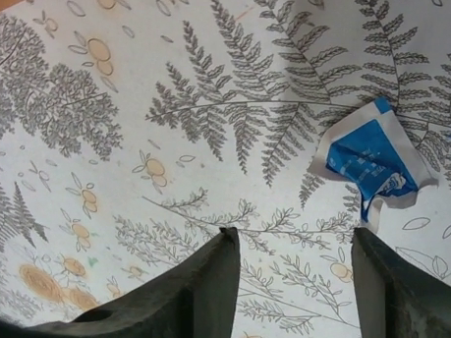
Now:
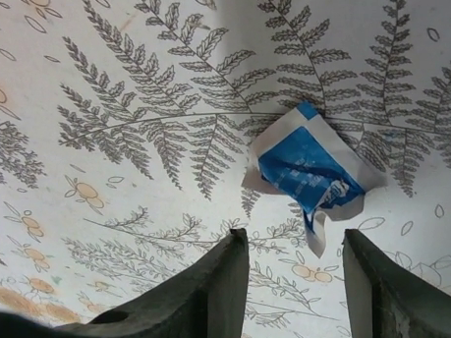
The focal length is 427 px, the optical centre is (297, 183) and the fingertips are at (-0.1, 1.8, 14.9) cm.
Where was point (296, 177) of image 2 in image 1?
[361, 165]
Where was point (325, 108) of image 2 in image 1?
[397, 106]
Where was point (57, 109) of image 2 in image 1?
[155, 85]
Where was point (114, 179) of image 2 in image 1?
[185, 158]
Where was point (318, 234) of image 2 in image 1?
[372, 222]
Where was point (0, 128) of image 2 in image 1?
[96, 98]
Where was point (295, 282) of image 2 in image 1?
[330, 282]
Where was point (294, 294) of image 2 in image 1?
[326, 295]
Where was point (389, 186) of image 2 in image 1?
[440, 186]
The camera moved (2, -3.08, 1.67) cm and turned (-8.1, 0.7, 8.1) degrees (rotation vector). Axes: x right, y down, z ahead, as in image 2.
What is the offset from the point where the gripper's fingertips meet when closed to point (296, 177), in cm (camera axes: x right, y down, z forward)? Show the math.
In image 1: (361, 165)
Lens distortion: small
Without the rotation = (361, 165) rotated by (8.1, -0.7, -8.1) degrees = (349, 95)
Disparity in y = 95 − 177 = -82 px
Pixels from centre = 95 − 183 = -88 px
Depth = (focal length × move down − pixels from centre × move ahead) ÷ disparity = (427 × (-3.08) − (-88) × 1.67) ÷ (-82) = (-1315.16 − (-146.96)) ÷ (-82) = -1168.2 ÷ (-82) = 14.2 cm
Right of the camera = (x − centre x) × depth ÷ focal length = (296 − 297) × 14.2 ÷ 427 = 0.0 cm
Down from the camera = (y − centre y) × depth ÷ focal length = (177 − 183) × 14.2 ÷ 427 = -0.2 cm
From the fingertips = (right, down, depth) − fingertips = (0.0, -0.2, 14.2) − (-0.1, 1.8, 14.9) = (0.1, -2.0, -0.7) cm
Between the fingers? maybe
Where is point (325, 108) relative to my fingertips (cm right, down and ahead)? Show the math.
In image 1: (397, 106)
Lens distortion: small
Without the rotation = (397, 106) rotated by (8.1, -0.7, -8.1) degrees = (379, 28)
Disparity in y = 28 − 108 = -80 px
Pixels from centre = 28 − 183 = -155 px
Depth = (focal length × move down − pixels from centre × move ahead) ÷ disparity = (427 × (-3.08) − (-155) × 1.67) ÷ (-80) = (-1315.16 − (-258.85)) ÷ (-80) = -1056.31 ÷ (-80) = 13.2 cm
Right of the camera = (x − centre x) × depth ÷ focal length = (325 − 297) × 13.2 ÷ 427 = 0.9 cm
Down from the camera = (y − centre y) × depth ÷ focal length = (108 − 183) × 13.2 ÷ 427 = -2.3 cm
From the fingertips = (right, down, depth) − fingertips = (0.9, -2.3, 13.2) − (-0.1, 1.8, 14.9) = (1.0, -4.1, -1.7) cm
Between the fingers? no
